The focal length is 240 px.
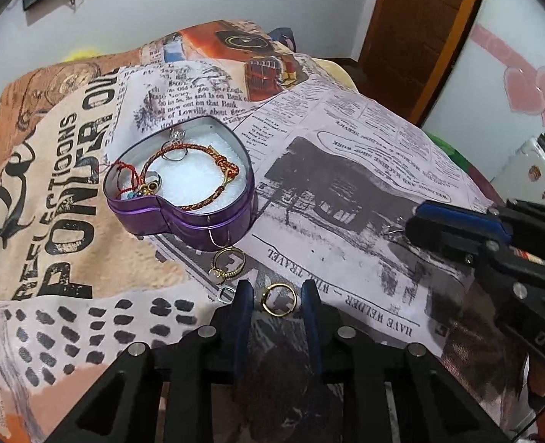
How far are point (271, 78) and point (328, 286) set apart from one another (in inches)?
10.63

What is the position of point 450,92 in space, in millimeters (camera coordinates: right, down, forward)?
(811, -605, 720)

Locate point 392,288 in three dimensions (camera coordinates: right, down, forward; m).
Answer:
(0.070, 0.039, 0.121)

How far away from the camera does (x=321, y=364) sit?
65 millimetres

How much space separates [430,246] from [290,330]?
8.3 cm

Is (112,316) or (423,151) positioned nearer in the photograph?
(112,316)

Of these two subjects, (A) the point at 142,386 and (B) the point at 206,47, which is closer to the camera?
(A) the point at 142,386

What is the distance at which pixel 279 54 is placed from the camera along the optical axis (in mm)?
448

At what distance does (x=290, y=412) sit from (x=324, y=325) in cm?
5.2

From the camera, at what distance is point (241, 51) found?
442 millimetres

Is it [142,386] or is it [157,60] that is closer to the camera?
[142,386]

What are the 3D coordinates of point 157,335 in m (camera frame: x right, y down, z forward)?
(-0.058, 0.057, 0.098)

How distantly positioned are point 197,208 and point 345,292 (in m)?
0.096

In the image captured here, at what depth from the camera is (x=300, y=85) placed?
0.881 ft

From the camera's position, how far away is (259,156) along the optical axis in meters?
0.187

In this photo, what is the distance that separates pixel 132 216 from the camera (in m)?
0.126

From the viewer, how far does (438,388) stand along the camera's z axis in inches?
1.74

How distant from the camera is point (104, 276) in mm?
113

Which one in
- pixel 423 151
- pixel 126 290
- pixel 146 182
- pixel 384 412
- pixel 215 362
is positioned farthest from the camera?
pixel 423 151

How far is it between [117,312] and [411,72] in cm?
203.5

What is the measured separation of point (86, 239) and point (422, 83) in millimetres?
1974

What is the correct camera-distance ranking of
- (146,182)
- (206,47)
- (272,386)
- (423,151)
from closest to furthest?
(272,386) → (146,182) → (423,151) → (206,47)

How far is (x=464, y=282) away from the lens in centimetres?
11.6
